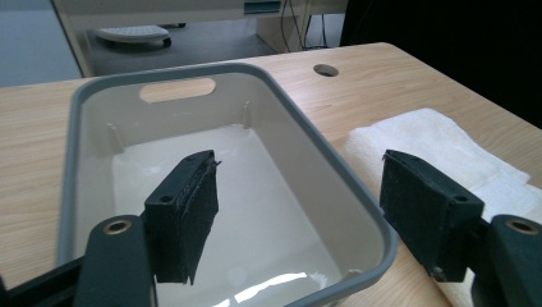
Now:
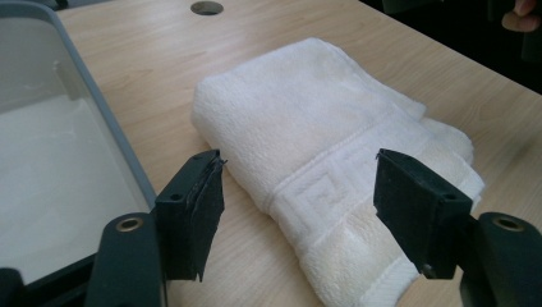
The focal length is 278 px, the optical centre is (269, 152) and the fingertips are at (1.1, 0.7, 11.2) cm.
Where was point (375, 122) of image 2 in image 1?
[488, 180]
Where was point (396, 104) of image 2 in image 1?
[504, 170]
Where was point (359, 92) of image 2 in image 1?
[472, 156]
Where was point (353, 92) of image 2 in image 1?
[467, 155]
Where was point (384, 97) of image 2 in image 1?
[492, 163]
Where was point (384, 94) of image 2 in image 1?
[491, 160]
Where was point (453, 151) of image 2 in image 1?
out of view
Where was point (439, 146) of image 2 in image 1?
out of view
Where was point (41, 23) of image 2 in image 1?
[253, 78]
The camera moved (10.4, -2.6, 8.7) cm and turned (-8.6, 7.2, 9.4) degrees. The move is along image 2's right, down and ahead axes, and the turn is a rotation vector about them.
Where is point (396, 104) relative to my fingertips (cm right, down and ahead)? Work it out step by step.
In image 1: (504, 170)
Lens distortion: small
With the camera's turn undone = (504, 170) rotated by (8.6, -7.2, -9.4) degrees = (448, 96)
Parallax in x = 448 - 396 = 52 px
Pixels from centre = 448 - 269 = 179 px
Depth = (focal length × move right - pixels from centre × move ahead) / parallax = (278 × 10.4 - 179 × 8.7) / 52 = (2891.2 - 1557.3) / 52 = 1333.9 / 52 = 25.7 cm
Right of the camera = (x - centre x) × depth / focal length = (396 - 269) × 25.7 / 278 = 11.7 cm
Down from the camera = (y - centre y) × depth / focal length = (104 - 152) × 25.7 / 278 = -4.4 cm
Offset = (right, down, depth) - fingertips = (11.7, -4.4, 25.7) - (1.1, 0.7, 11.2) = (10.6, -5.1, 14.5) cm
Is that point where the fingertips would close? no
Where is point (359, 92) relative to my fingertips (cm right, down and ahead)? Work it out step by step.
In image 1: (472, 156)
Lens distortion: small
With the camera's turn undone = (472, 156) rotated by (8.6, -7.2, -9.4) degrees = (420, 87)
Parallax in x = 420 - 359 = 61 px
Pixels from centre = 420 - 269 = 151 px
Depth = (focal length × move right - pixels from centre × move ahead) / parallax = (278 × 10.4 - 151 × 8.7) / 61 = (2891.2 - 1313.7) / 61 = 1577.5 / 61 = 25.9 cm
Right of the camera = (x - centre x) × depth / focal length = (359 - 269) × 25.9 / 278 = 8.4 cm
Down from the camera = (y - centre y) × depth / focal length = (92 - 152) × 25.9 / 278 = -5.6 cm
Offset = (right, down, depth) - fingertips = (8.4, -5.6, 25.9) - (1.1, 0.7, 11.2) = (7.3, -6.3, 14.7) cm
Is that point where the fingertips would close? no
